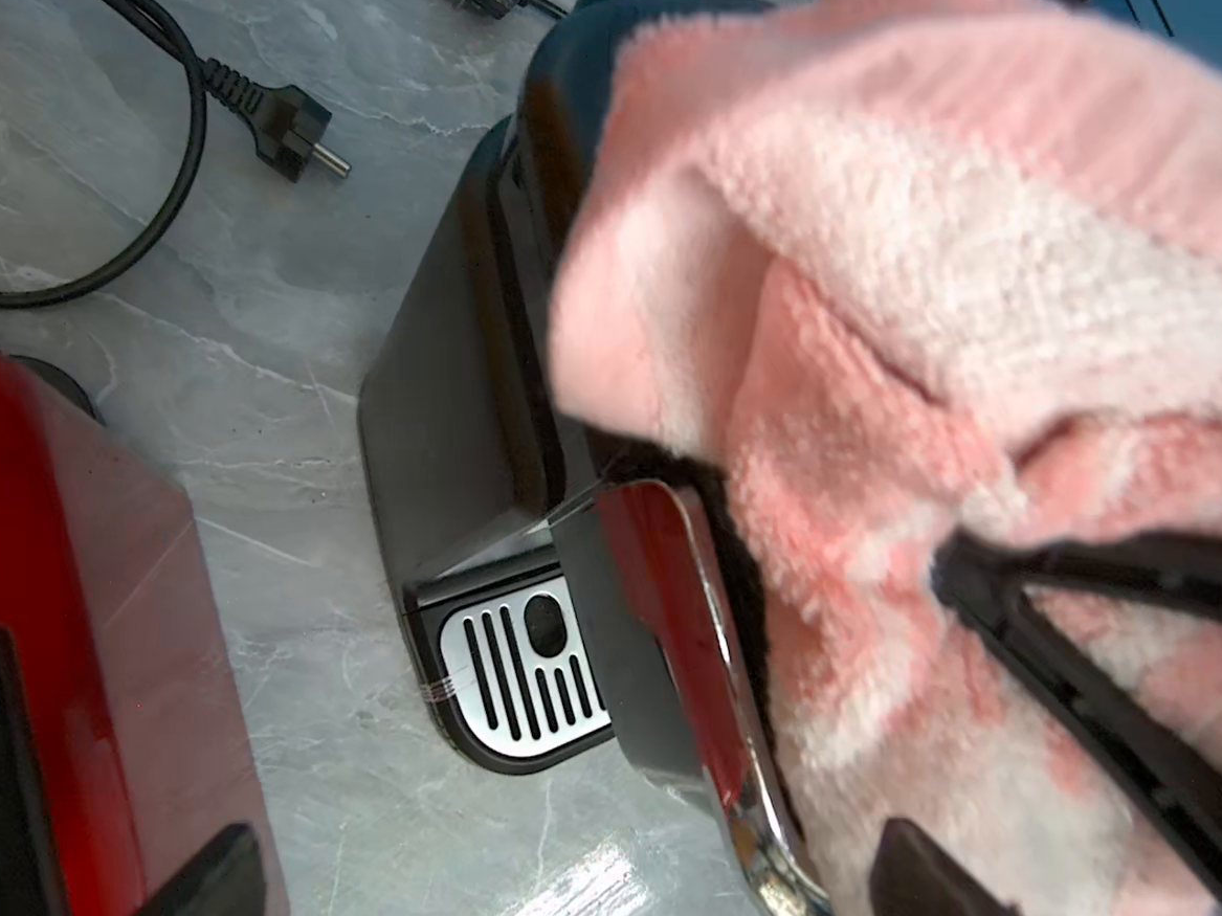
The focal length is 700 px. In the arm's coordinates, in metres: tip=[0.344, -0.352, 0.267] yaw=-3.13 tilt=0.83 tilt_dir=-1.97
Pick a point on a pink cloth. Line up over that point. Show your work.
Pink cloth: pixel (948, 269)
Going straight down, the gripper lands at: (349, 730)
Gap right in the picture ≈ 0.033 m
Gap up in the picture ≈ 0.069 m
Picture right, in the arm's axes = (cos(yaw), sin(yaw)) = (cos(-3.13), sin(-3.13)) = (-1.000, -0.012)
Picture up, in the arm's axes = (-sin(yaw), cos(yaw)) = (0.012, -1.000)
Move = gap right × picture right + gap up × picture up = 0.033 × (-1.000, -0.012) + 0.069 × (0.012, -1.000) = (-0.032, -0.069) m
Goal = tip + move = (0.344, -0.352) + (-0.032, -0.069) = (0.312, -0.421) m
Distance to move = √((-0.032)² + (-0.069)²) = 0.076 m
Already lined up (within 0.02 m)? 0.076 ≥ 0.02, so no
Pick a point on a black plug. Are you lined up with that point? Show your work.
Black plug: pixel (285, 116)
Going straight down, the gripper lands at: (349, 730)
Gap right in the picture ≈ -0.055 m
Gap up in the picture ≈ 0.262 m
Picture right, in the arm's axes = (cos(yaw), sin(yaw)) = (cos(-3.13), sin(-3.13)) = (-1.000, -0.012)
Picture up, in the arm's axes = (-sin(yaw), cos(yaw)) = (0.012, -1.000)
Move = gap right × picture right + gap up × picture up = -0.055 × (-1.000, -0.012) + 0.262 × (0.012, -1.000) = (0.058, -0.261) m
Goal = tip + move = (0.344, -0.352) + (0.058, -0.261) = (0.402, -0.613) m
Distance to move = √(0.058² + (-0.261)²) = 0.267 m
Lined up (within 0.02 m)? 0.267 ≥ 0.02, so no
